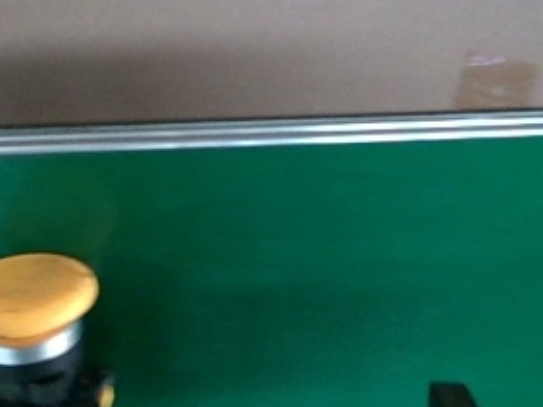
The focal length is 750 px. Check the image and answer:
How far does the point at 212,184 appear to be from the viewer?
21.9cm

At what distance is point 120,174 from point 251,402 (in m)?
0.08

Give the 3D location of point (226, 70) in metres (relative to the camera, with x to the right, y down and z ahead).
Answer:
(-0.017, -0.050, 0.277)

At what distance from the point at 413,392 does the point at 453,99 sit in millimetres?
111

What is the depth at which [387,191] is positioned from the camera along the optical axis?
0.726ft

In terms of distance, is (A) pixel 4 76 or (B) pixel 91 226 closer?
(B) pixel 91 226

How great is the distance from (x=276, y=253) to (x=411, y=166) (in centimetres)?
4.8

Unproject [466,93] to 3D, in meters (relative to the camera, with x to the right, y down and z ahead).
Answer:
(0.075, -0.042, 0.284)

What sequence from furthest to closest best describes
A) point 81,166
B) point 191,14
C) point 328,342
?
point 191,14 → point 328,342 → point 81,166

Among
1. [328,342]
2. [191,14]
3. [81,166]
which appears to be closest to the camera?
[81,166]

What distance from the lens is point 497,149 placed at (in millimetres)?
219

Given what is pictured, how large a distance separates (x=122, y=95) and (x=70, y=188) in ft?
0.23

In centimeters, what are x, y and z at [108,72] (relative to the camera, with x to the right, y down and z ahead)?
(-6.1, -4.9, 27.6)

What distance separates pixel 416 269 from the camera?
0.752ft

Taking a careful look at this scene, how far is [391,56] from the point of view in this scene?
0.28 meters

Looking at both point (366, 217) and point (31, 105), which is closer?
point (366, 217)

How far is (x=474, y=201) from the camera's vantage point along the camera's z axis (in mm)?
223

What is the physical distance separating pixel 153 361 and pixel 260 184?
0.07m

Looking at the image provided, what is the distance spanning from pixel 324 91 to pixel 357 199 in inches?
2.86

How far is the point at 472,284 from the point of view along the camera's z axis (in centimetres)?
23.2

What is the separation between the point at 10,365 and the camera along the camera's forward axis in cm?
20.7

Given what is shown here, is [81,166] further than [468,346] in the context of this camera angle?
No

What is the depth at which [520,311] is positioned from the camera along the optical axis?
0.774ft
